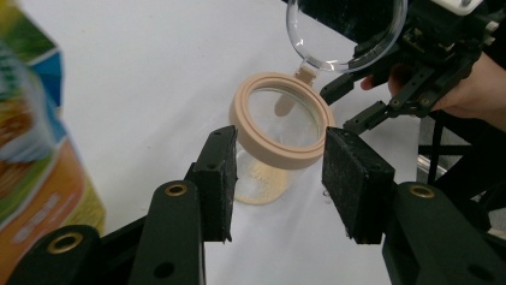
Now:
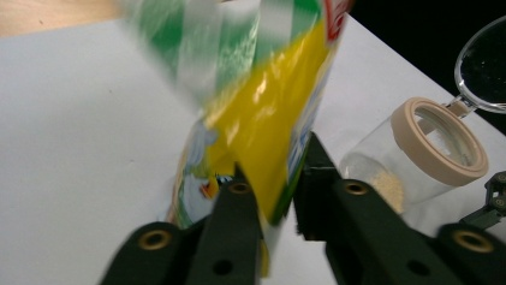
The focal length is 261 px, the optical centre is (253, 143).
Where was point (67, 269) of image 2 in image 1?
out of view
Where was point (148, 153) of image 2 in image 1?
out of view
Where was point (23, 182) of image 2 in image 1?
out of view
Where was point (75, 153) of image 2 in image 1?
out of view
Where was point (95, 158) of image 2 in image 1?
out of view
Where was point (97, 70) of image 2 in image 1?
out of view
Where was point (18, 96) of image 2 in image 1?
out of view
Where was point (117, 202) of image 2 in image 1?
out of view
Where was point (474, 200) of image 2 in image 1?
hidden
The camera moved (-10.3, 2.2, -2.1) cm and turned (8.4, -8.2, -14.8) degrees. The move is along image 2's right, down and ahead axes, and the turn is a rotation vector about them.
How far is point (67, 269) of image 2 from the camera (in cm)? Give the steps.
In image 1: out of view, so can't triangulate
Estimated depth ≈ 15.3 cm
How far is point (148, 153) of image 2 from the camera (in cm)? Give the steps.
In image 1: out of view, so can't triangulate
Estimated depth ≈ 21.3 cm
